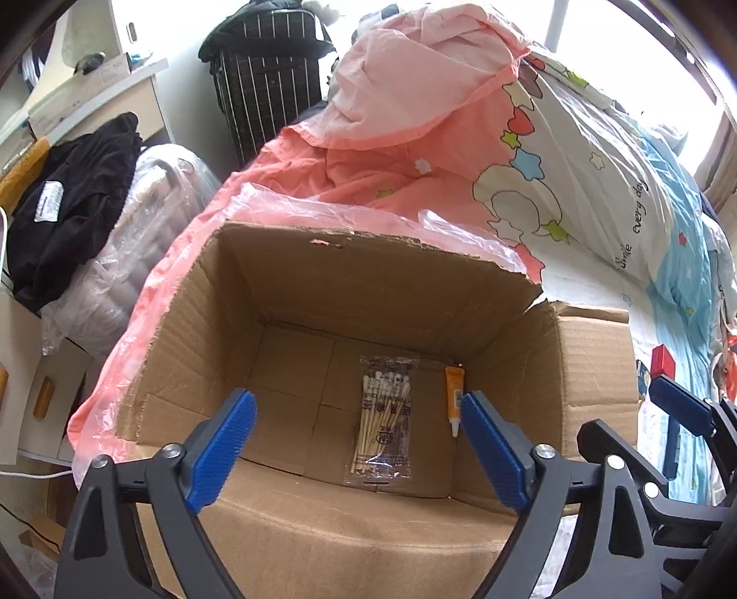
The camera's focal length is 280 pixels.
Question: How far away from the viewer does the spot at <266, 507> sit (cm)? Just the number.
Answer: 11.3

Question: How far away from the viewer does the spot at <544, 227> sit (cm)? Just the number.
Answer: 43.8

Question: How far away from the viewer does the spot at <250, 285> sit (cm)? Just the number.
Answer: 23.7

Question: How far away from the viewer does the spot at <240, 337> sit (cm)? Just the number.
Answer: 26.3

